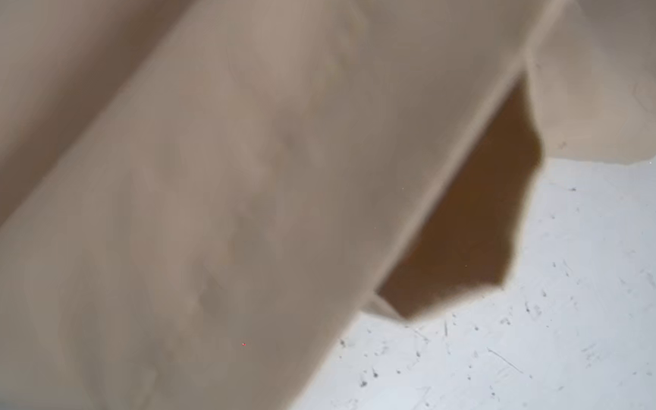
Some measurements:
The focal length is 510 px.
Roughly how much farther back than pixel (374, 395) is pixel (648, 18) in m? Something like 0.162 m.
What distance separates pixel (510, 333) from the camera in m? 0.254 m.
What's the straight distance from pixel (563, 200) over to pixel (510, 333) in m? Estimated: 0.080 m.
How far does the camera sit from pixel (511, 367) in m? Roughly 0.249 m.
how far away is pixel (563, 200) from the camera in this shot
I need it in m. Around 0.294 m.
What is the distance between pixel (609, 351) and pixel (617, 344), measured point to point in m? Somewhere around 0.007 m.
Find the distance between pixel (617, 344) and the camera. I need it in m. 0.282 m from the camera.
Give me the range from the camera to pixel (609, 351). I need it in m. 0.278 m or so.
